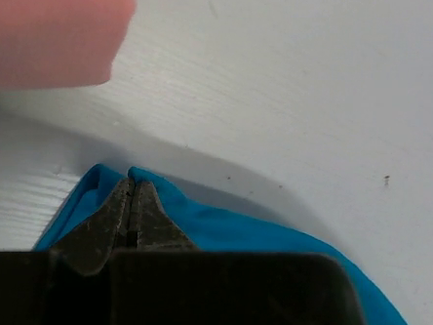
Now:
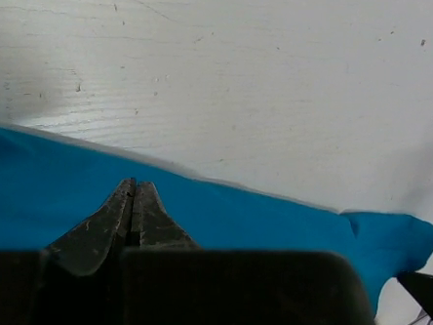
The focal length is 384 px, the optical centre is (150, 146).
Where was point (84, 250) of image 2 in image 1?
on the gripper
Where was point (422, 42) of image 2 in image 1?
out of view
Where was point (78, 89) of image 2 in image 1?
hidden
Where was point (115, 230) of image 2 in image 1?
on the gripper
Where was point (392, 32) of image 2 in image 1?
out of view
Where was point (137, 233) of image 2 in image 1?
on the gripper
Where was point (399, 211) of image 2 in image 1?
out of view
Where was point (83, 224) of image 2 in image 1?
on the gripper
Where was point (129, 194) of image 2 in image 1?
on the gripper
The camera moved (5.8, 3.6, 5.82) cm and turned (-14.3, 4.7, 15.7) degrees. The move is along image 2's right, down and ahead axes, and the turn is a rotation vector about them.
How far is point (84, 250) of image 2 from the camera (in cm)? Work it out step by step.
Match in image 1: it moves with the camera, so can't triangulate
Estimated depth ≈ 8.1 cm
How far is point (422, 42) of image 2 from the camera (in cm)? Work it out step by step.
Match in image 1: out of view, so can't triangulate
Estimated depth ≈ 32.6 cm
